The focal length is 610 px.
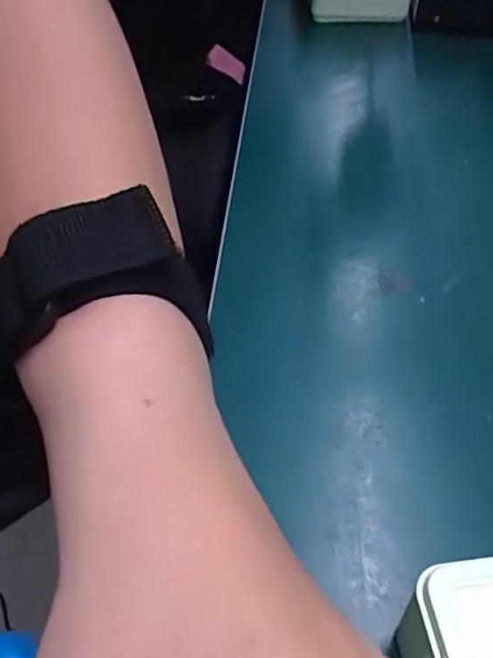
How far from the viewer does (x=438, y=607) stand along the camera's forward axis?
0.203m

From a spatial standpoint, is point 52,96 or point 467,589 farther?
point 52,96

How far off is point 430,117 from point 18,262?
1.936 feet

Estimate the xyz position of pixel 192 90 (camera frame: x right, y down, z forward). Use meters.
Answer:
(-0.071, -0.314, 0.810)

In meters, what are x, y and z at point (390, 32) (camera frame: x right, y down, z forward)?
(0.155, -0.320, 0.659)

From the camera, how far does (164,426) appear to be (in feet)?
0.407

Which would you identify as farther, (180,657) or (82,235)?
(82,235)

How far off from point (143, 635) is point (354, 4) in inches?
27.10

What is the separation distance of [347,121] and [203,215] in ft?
0.644

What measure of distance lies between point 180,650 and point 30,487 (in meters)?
0.080

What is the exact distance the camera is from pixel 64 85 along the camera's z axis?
25.2 centimetres

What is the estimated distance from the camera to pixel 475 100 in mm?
640

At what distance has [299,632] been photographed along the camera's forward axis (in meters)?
0.117

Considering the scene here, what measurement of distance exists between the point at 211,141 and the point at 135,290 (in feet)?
2.233

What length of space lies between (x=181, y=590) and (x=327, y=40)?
0.626 metres

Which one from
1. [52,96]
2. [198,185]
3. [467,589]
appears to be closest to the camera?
[467,589]

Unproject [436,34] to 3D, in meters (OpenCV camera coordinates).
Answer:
(0.204, -0.316, 0.654)

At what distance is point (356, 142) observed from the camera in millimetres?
631

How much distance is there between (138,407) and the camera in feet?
0.412

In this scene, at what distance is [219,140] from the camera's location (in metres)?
0.778

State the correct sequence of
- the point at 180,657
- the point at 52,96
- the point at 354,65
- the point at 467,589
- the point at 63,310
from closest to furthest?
the point at 180,657 < the point at 63,310 < the point at 467,589 < the point at 52,96 < the point at 354,65

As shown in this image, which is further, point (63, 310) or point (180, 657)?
point (63, 310)

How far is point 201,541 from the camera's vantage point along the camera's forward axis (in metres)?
0.115
